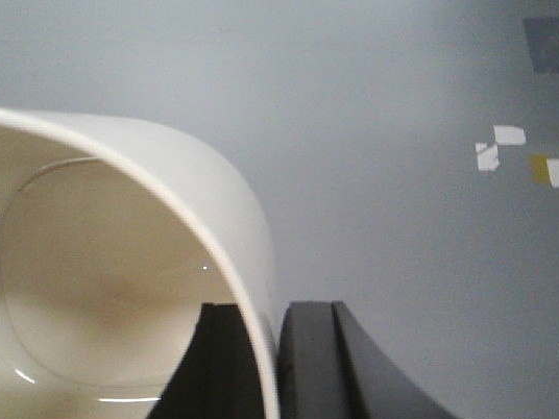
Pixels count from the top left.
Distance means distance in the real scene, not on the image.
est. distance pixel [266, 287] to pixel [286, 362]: 2.6 centimeters
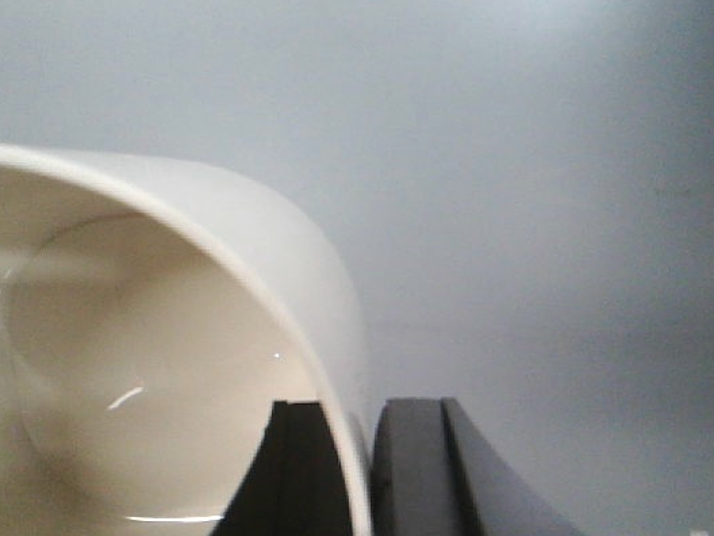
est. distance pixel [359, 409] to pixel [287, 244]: 3.3 centimeters
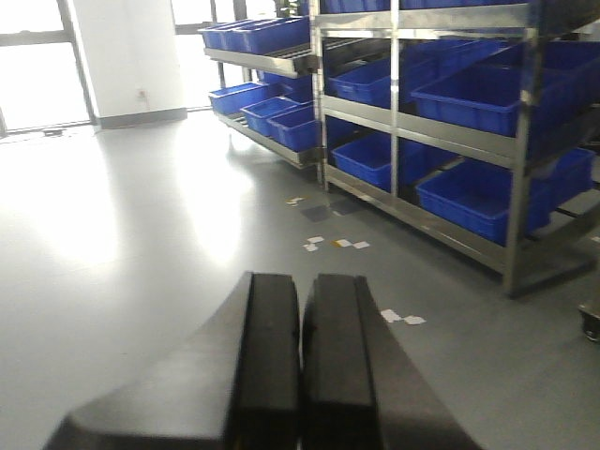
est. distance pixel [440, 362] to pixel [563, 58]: 127.4 centimeters
